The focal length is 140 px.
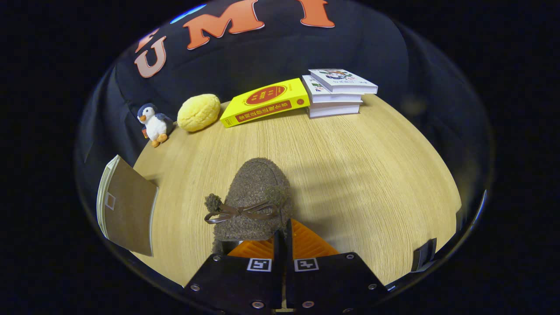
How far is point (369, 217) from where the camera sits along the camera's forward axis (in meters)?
0.183

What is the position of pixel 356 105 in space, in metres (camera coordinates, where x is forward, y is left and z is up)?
(0.322, -0.196, 0.178)

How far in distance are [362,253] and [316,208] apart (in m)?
0.114

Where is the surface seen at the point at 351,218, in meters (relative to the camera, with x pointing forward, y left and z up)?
(0.191, -0.104, -0.098)

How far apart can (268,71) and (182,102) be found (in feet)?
1.696

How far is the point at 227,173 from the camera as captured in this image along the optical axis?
29.5 centimetres

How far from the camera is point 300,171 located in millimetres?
263

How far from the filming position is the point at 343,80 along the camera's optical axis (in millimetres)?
311

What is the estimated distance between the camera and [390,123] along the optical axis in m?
0.299

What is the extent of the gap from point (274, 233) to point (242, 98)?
18.98 inches

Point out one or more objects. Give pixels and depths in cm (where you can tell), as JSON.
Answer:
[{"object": "little bow", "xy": [238, 212]}, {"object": "yellow book", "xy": [264, 103], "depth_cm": 35.4}, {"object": "toy penguin", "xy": [153, 123]}, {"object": "wooden worktop", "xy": [372, 175], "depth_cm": 22.8}, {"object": "yellow squishy ball", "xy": [199, 113], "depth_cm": 38.6}, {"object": "brown fuzzy shoe", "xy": [256, 198]}]

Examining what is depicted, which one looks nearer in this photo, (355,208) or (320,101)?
(355,208)

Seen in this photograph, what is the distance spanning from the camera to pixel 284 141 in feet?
1.051

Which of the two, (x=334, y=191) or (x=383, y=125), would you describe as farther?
(x=383, y=125)

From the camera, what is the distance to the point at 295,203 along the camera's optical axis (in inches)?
8.90

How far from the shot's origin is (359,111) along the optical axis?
346 mm

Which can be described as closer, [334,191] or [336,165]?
[334,191]

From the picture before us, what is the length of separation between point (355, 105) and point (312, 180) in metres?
0.266
